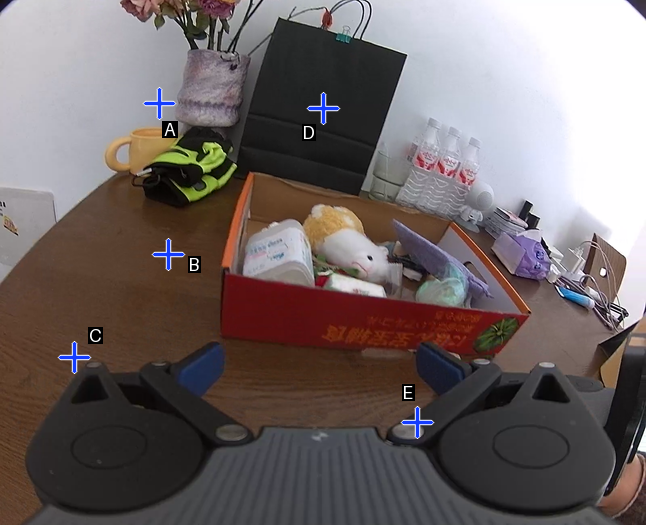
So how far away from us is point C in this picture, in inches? Roughly 6.8 inches.
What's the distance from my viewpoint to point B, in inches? Roughly 12.2 inches.
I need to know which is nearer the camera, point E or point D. Point E.
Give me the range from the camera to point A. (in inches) Roughly 21.0 inches.
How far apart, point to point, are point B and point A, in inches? Roughly 18.3 inches.
